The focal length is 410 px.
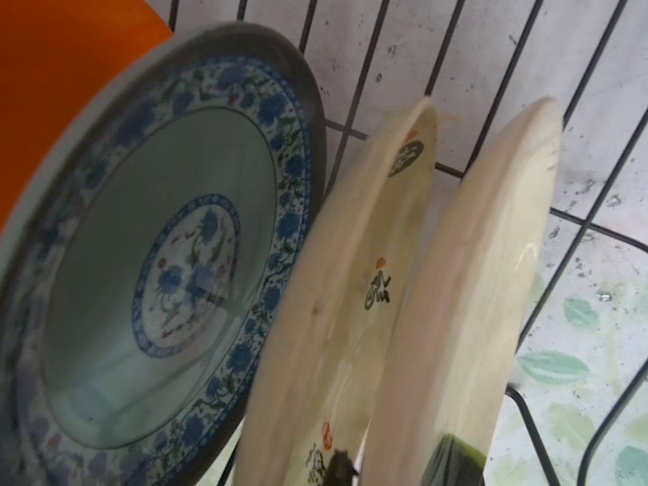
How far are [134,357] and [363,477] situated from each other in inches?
3.71

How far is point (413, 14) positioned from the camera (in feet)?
0.553

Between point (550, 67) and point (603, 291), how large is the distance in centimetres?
10.4

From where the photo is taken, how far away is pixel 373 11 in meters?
0.172

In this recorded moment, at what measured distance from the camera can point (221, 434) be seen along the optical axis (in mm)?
170

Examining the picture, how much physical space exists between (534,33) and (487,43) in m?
0.019

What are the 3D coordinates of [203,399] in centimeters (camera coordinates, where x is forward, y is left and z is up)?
(16.3, 4.4, -5.5)

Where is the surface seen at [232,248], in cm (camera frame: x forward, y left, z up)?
(15.7, 3.3, -0.2)

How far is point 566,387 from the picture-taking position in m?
0.212

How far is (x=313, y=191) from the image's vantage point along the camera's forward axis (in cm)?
17.8

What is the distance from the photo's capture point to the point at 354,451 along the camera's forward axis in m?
0.113

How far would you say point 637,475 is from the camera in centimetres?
22.2

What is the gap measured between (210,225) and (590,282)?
0.176 m

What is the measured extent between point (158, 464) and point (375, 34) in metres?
0.173

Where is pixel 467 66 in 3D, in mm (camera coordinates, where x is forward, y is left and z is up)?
(170, -61, 70)

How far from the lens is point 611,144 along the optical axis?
0.551 ft

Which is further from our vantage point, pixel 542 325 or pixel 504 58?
pixel 542 325

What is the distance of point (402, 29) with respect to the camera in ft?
0.563

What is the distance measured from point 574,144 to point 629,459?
0.577ft
